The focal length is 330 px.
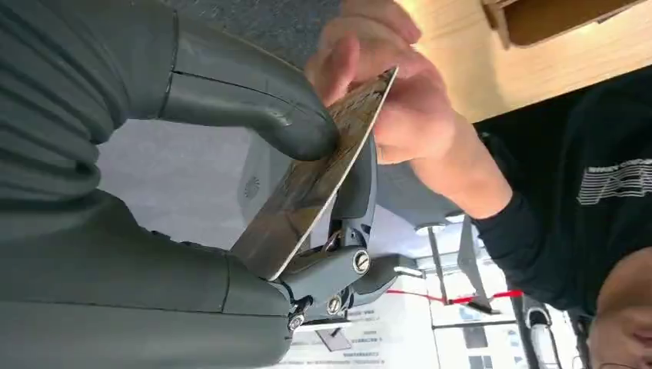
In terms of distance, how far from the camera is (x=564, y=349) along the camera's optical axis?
4.644ft

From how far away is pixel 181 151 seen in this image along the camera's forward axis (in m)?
2.163

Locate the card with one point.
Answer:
(322, 173)

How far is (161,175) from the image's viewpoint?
2.446 metres

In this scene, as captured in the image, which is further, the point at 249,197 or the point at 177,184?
the point at 177,184

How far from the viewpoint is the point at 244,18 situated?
1.214 metres

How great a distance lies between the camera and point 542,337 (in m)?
1.448

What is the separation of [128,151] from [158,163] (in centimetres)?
20.3

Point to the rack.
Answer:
(561, 15)

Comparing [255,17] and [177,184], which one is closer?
[255,17]

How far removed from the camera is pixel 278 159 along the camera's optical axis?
140.1cm

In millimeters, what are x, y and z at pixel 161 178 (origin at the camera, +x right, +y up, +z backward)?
(-1240, 61, -2496)

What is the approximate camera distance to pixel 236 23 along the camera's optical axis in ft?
4.022

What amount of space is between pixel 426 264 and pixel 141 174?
3.876 meters

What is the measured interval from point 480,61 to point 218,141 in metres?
1.854

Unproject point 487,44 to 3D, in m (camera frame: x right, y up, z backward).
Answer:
(0.195, 0.174, -0.402)

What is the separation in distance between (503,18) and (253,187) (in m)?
1.220

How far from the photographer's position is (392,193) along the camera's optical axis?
2860 mm

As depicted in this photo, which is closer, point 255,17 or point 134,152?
point 255,17
